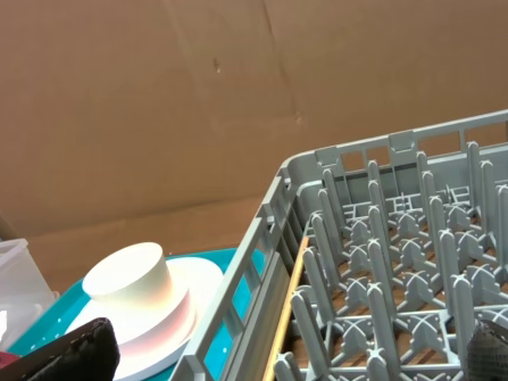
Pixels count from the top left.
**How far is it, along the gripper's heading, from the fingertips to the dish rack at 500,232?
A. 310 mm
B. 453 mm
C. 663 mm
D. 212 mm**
D.

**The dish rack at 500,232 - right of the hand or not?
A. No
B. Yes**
B.

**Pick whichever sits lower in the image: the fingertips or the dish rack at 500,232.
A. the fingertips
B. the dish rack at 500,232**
A.

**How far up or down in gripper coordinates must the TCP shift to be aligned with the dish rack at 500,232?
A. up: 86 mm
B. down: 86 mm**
B.

